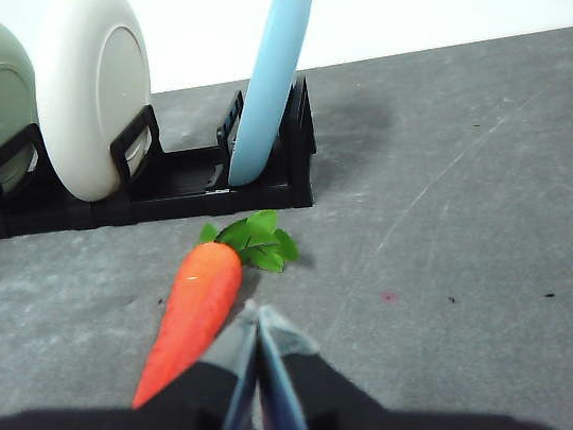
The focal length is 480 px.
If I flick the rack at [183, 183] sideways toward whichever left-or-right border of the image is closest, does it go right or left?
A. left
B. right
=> A
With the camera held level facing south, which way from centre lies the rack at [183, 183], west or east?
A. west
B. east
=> B
